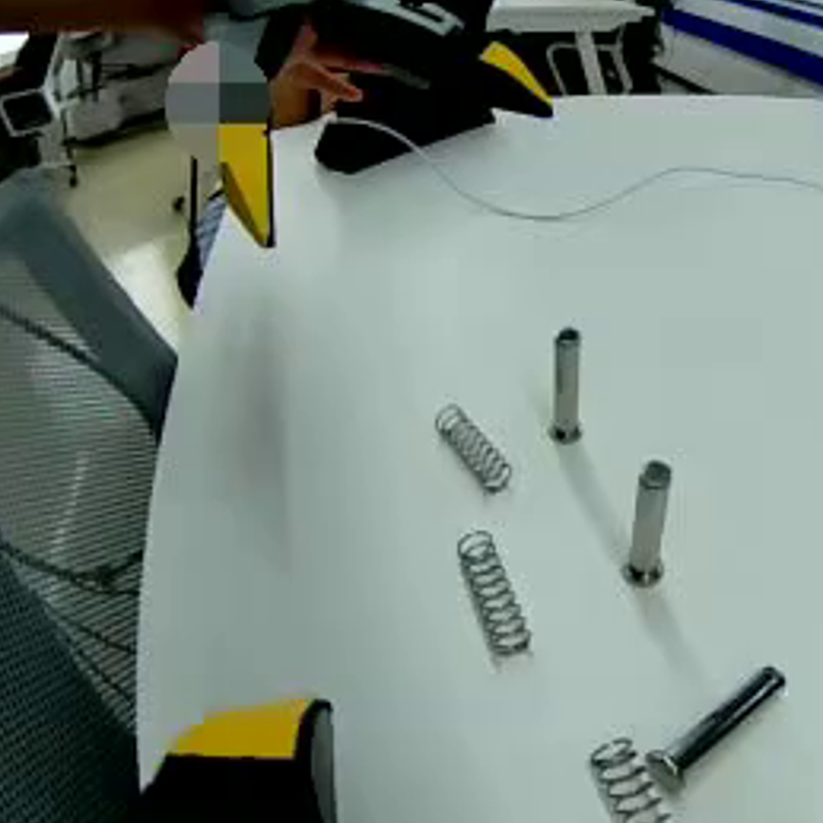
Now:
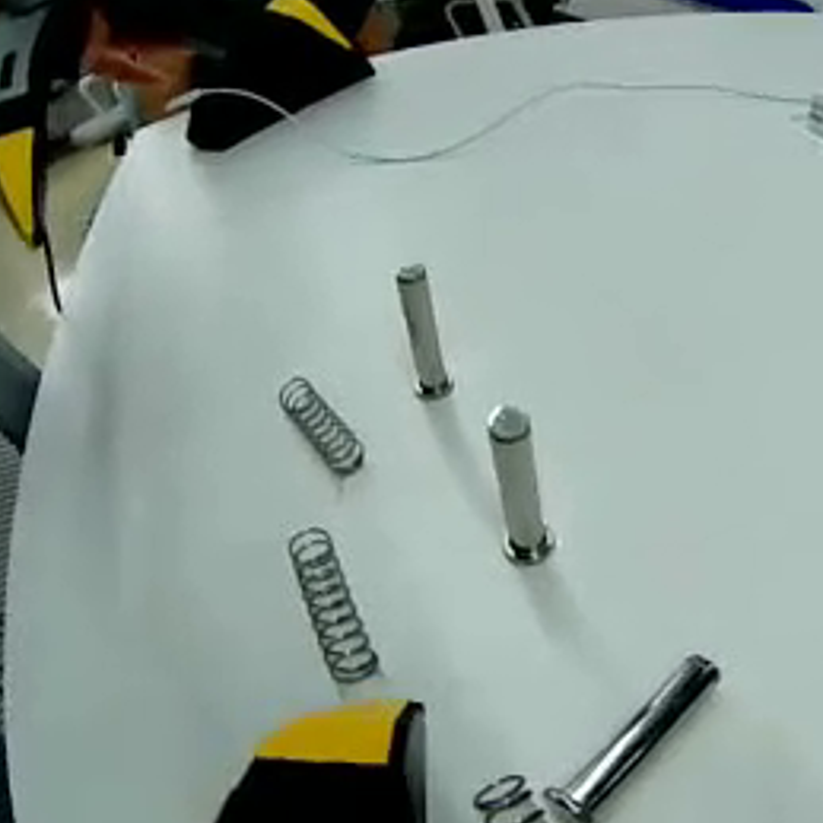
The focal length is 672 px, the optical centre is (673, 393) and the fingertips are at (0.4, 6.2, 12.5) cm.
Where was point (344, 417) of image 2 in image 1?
[495, 444]
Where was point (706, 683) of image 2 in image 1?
[775, 688]
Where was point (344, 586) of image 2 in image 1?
[506, 580]
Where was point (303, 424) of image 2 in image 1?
[455, 444]
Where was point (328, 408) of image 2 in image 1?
[481, 434]
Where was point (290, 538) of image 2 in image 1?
[459, 538]
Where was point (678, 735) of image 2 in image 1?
[750, 725]
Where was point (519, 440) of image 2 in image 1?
[660, 487]
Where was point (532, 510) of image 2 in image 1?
[654, 543]
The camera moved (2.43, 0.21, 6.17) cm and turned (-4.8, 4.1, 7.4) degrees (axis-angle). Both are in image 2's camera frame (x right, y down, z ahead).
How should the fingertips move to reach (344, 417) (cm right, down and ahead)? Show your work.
In image 1: (495, 444)
Lens distortion: too large to triangulate
Depth ≈ 25.0 cm
Right of the camera ≈ -13.3 cm
Down from the camera ≈ 1.0 cm
Offset = (right, down, depth) − fingertips = (-13.3, 1.0, 25.0) − (0.4, 6.2, 12.5) = (-13.7, -5.2, 12.5) cm
Between the fingers? no
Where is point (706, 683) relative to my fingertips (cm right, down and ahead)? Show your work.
In image 1: (775, 688)
Lens distortion: too large to triangulate
Depth ≈ 17.3 cm
Right of the camera ≈ 0.9 cm
Down from the camera ≈ 8.0 cm
Offset = (right, down, depth) − fingertips = (0.9, 8.0, 17.3) − (0.4, 6.2, 12.5) = (0.5, 1.8, 4.8) cm
Between the fingers? no
